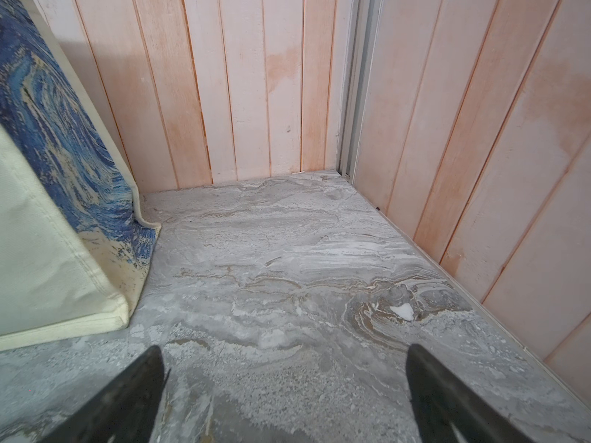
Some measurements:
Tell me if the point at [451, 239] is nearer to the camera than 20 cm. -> No
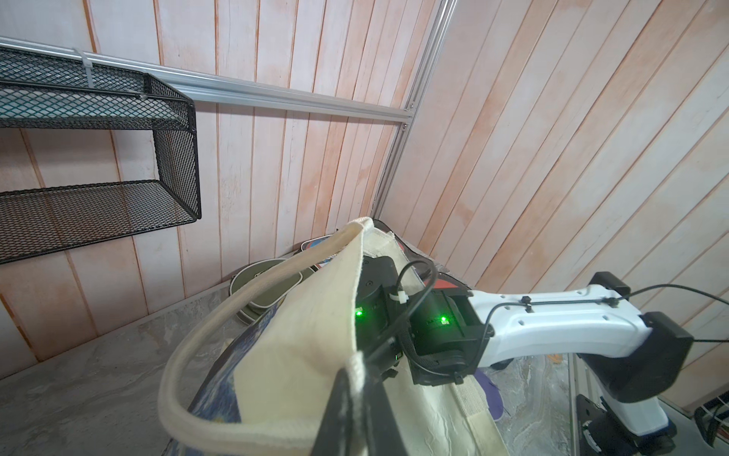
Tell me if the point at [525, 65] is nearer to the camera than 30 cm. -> No
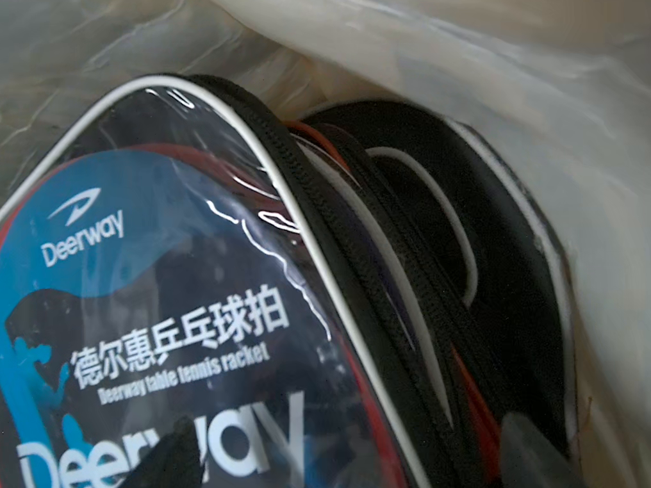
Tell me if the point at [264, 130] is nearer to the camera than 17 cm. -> Yes
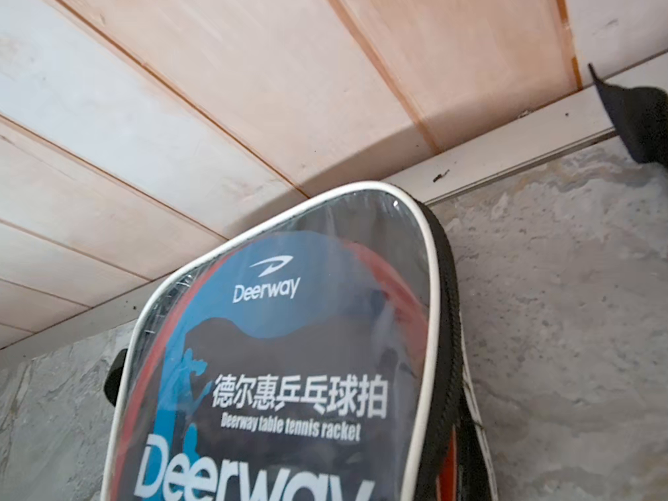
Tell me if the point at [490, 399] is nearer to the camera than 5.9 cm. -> No
